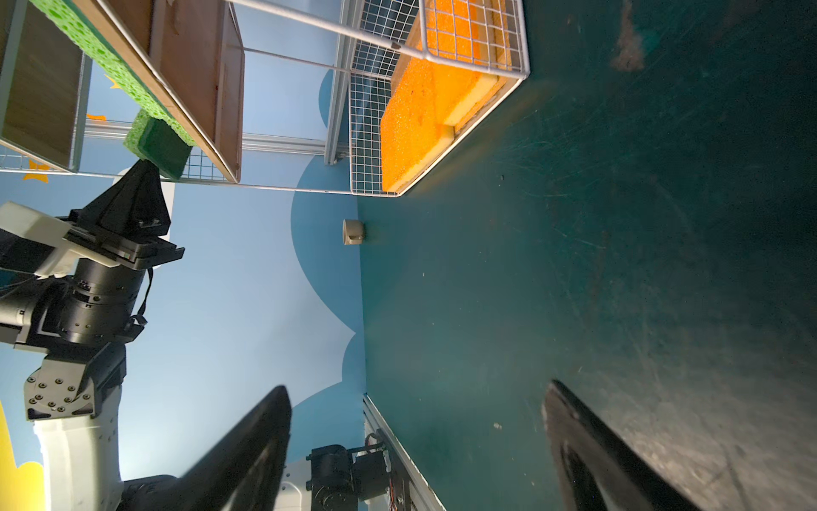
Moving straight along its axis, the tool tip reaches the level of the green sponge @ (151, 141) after 262 millimetres.
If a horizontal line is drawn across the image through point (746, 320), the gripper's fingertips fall below it.
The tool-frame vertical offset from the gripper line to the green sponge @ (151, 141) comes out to 30 millimetres up.
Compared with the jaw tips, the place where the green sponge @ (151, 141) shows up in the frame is higher.
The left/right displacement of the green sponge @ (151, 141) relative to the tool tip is 279 millimetres left.
